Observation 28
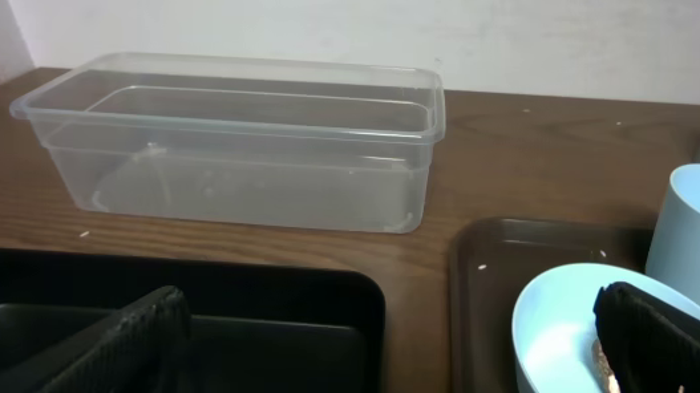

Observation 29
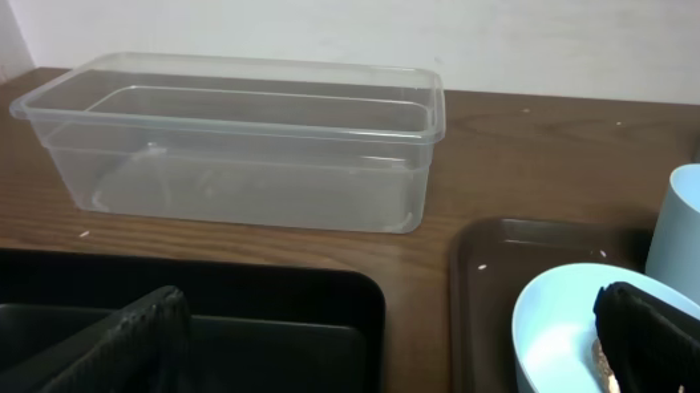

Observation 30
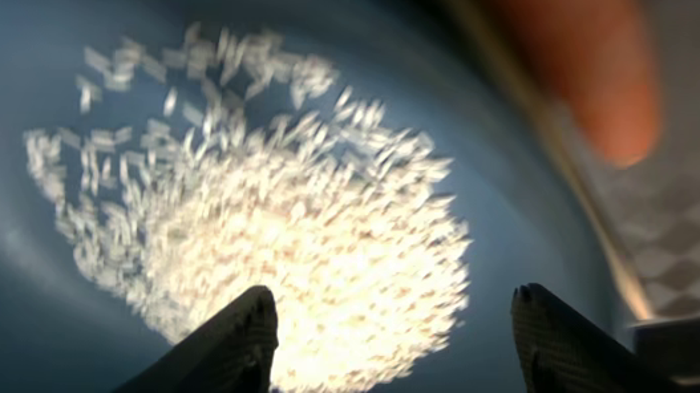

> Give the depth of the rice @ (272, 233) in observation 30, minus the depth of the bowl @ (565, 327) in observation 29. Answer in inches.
-5.4 inches
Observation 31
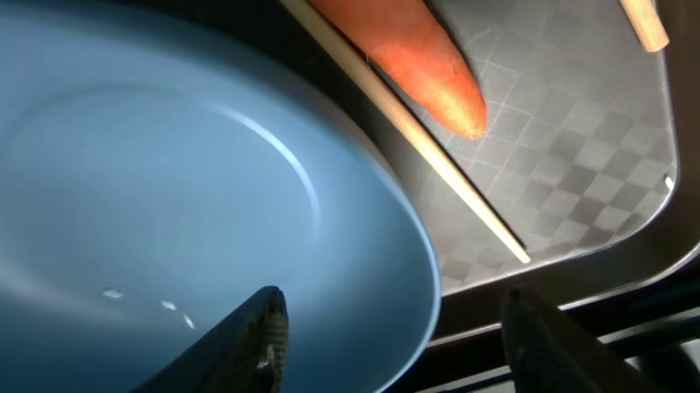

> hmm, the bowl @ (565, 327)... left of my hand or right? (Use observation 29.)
right
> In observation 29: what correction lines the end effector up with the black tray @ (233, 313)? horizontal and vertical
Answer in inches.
left: 4.1 inches; down: 5.6 inches
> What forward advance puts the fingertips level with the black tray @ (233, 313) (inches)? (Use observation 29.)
5.2 inches
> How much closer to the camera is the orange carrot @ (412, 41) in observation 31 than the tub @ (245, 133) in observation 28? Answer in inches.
6.8 inches
